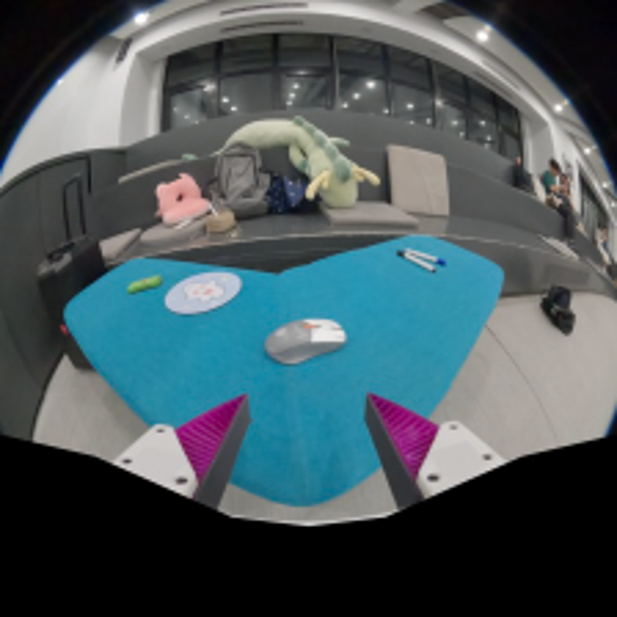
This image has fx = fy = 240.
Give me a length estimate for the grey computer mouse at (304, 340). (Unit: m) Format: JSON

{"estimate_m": 0.123}

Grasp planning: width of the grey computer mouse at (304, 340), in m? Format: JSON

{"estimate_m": 0.060}

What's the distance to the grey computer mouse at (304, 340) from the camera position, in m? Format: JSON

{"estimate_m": 0.356}

